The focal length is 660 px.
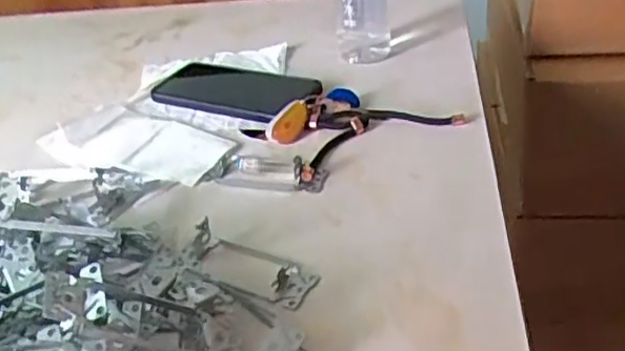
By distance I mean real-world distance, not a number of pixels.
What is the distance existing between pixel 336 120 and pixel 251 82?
0.387 feet

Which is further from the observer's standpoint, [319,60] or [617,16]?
[617,16]

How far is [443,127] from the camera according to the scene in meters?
0.562

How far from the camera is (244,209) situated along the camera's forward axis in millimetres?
494

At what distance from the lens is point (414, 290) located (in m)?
0.408

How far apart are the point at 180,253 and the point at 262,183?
93 millimetres

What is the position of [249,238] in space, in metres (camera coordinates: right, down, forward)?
(-0.044, 0.044, 0.468)

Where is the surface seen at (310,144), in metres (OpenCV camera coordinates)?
(-0.001, -0.026, 0.561)

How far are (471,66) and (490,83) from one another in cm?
48.5

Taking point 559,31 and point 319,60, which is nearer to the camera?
point 319,60

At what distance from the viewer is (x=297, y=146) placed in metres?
0.558

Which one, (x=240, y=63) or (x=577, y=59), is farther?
(x=577, y=59)

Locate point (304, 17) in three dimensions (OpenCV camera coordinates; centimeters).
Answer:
(-0.9, -18.6, 77.6)

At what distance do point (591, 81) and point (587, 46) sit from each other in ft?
0.517

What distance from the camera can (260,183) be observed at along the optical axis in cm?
52.3

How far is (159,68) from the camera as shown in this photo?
0.720m

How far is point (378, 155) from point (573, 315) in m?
0.612

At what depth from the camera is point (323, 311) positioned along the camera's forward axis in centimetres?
40.0

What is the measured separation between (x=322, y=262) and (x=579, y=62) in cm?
49.3

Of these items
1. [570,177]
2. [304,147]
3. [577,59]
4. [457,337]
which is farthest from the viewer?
[570,177]

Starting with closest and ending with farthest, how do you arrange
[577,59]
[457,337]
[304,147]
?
1. [457,337]
2. [304,147]
3. [577,59]

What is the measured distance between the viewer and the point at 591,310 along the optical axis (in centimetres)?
98.1

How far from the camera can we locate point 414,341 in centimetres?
37.8
